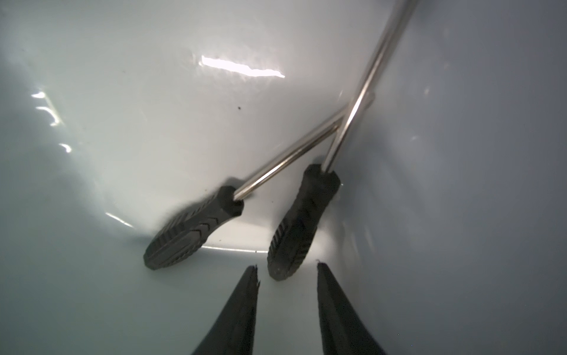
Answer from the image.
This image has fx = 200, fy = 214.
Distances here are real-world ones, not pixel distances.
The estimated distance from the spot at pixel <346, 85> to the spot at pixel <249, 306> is 87 mm.
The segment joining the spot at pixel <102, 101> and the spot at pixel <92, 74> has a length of 10 mm.
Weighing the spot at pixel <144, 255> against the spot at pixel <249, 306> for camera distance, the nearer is the spot at pixel <249, 306>.
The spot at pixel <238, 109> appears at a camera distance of 86 mm.
